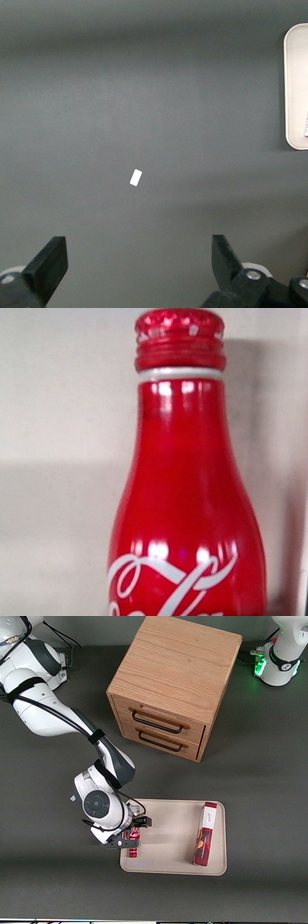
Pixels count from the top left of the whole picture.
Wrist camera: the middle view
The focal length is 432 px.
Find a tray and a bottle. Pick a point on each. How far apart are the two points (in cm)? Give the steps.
Tray: pixel (0, 388), depth: about 17.5 cm
Bottle: pixel (183, 557), depth: about 12.6 cm
Offset across the image: about 9.7 cm
Depth offset = 17.5 - 12.6 = 4.9 cm
Total distance = sqrt(offset across the image^2 + depth offset^2) = sqrt(9.7^2 + 4.9^2) = 10.9 cm
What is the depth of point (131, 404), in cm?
16.8
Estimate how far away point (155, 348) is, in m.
0.129
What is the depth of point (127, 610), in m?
0.132
